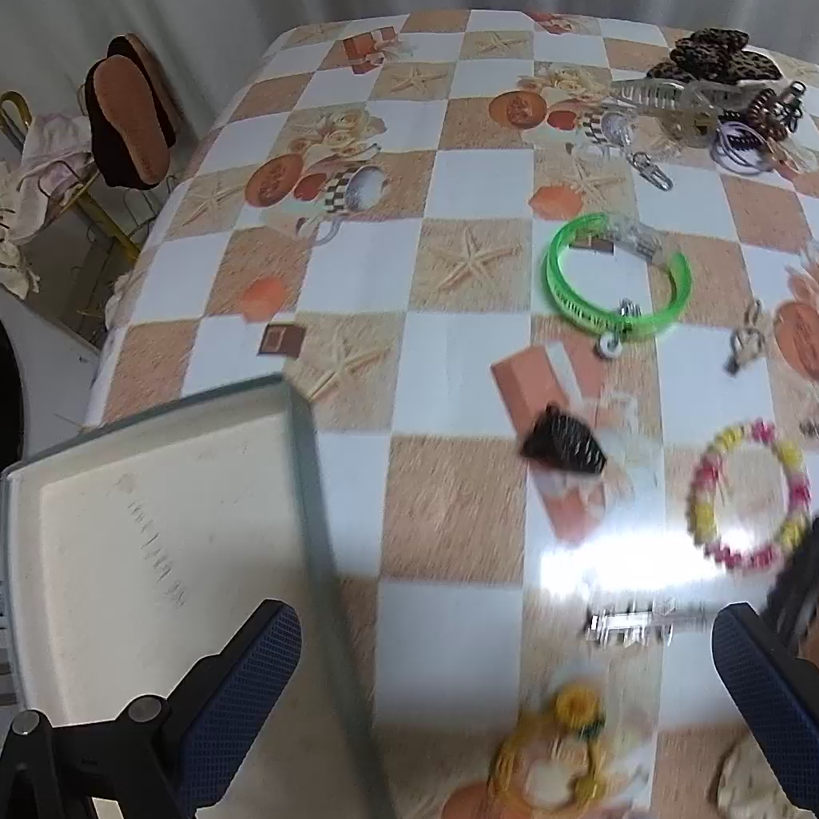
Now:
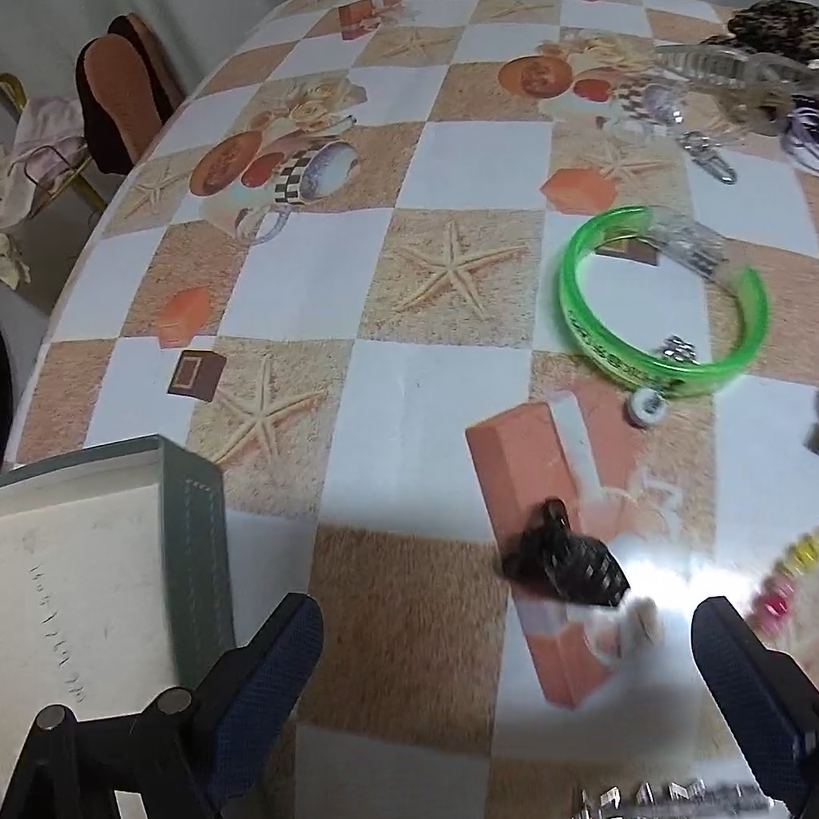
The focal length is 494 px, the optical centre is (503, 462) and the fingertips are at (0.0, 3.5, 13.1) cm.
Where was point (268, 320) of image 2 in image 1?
[335, 300]
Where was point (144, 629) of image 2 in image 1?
[253, 530]
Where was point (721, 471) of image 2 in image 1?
[662, 387]
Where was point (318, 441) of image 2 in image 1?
[386, 380]
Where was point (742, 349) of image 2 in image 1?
[673, 307]
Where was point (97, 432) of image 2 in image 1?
[192, 390]
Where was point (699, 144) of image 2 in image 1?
[644, 161]
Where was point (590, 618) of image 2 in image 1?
[583, 483]
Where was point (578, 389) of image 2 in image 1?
[563, 338]
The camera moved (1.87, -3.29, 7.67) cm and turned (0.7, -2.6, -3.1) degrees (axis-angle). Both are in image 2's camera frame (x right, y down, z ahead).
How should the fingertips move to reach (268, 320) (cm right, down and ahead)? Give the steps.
In image 1: (335, 300)
Lens distortion: too large to triangulate
Depth by eye ≈ 17.2 cm
Right of the camera ≈ -9.2 cm
Down from the camera ≈ -5.6 cm
From the fingertips = (right, down, depth) - fingertips = (-9.2, -5.6, 17.2) - (0.0, 3.5, 13.1) = (-9.2, -9.1, 4.1) cm
Between the fingers? no
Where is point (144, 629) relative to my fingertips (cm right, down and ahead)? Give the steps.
In image 1: (253, 530)
Lens distortion: too large to triangulate
Depth by eye ≈ 13.6 cm
Right of the camera ≈ -13.0 cm
Down from the camera ≈ 6.0 cm
From the fingertips = (right, down, depth) - fingertips = (-13.0, 6.0, 13.6) - (0.0, 3.5, 13.1) = (-13.0, 2.5, 0.5) cm
Between the fingers? no
